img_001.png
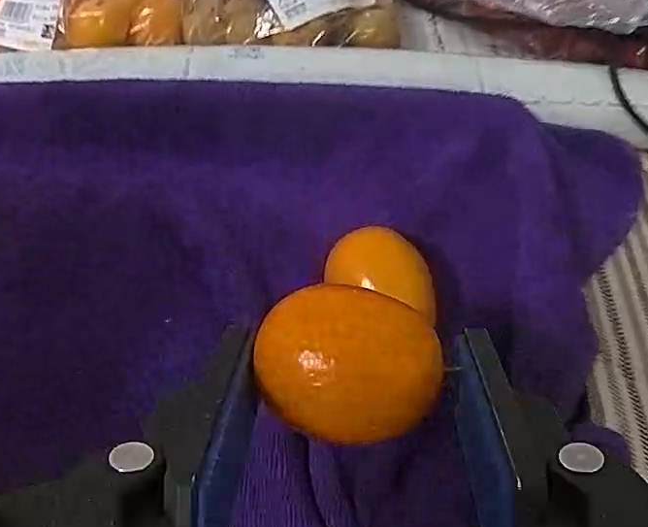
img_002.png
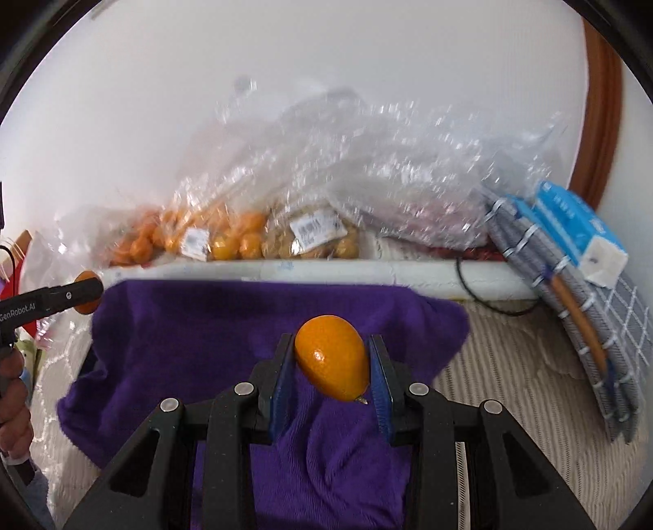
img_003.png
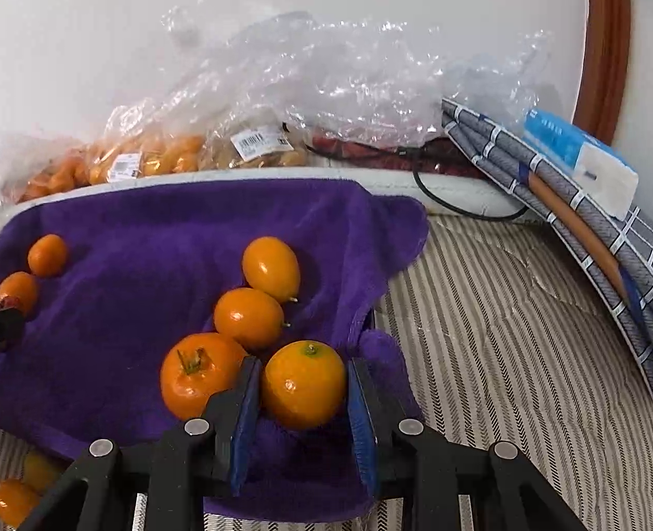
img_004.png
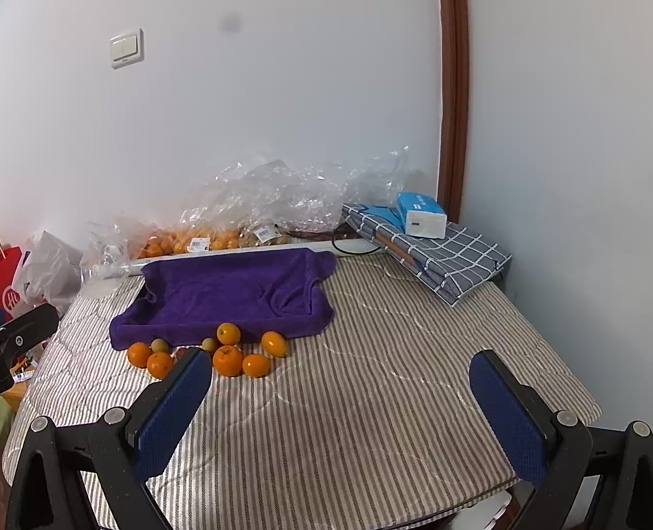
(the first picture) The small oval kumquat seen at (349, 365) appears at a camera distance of 4.1 inches.
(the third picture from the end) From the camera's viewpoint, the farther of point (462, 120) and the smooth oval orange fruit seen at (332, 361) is point (462, 120).
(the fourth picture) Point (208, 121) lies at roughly 24.9 inches from the camera.
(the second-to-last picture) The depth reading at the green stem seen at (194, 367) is 4.4 inches.
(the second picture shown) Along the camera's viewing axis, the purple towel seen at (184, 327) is 8.8 inches out.
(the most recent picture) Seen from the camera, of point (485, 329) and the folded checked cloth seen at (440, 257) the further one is the folded checked cloth seen at (440, 257).
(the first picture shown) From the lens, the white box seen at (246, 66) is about 9.2 inches away.
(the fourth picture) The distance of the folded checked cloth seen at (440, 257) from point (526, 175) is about 10.0 inches.
